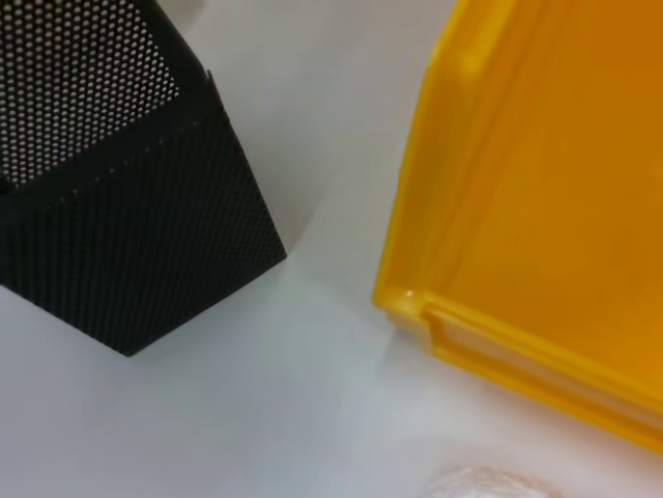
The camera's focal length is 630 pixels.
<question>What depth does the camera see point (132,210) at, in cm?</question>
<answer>Roughly 16.3 cm.</answer>
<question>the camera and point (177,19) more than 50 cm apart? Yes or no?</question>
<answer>No.</answer>
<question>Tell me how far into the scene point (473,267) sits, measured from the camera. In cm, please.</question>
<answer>Roughly 23.5 cm.</answer>
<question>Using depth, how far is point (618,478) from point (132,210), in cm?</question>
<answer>Roughly 17.2 cm.</answer>
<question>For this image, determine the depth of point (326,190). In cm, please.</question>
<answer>Roughly 25.4 cm.</answer>
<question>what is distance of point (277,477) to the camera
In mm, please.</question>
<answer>Roughly 214 mm.</answer>
